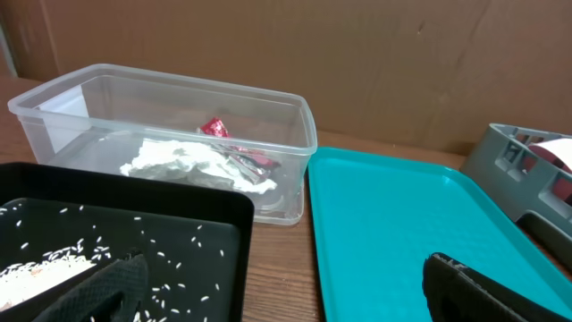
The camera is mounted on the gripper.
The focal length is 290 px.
Compared with the jaws, the black tray @ [42, 189] is off to the left.
Along where the gripper points, the separation between its tips and the black tray @ [42, 189] is 192 millimeters.
For alignment with the teal tray @ [402, 209], the direction of travel is right.
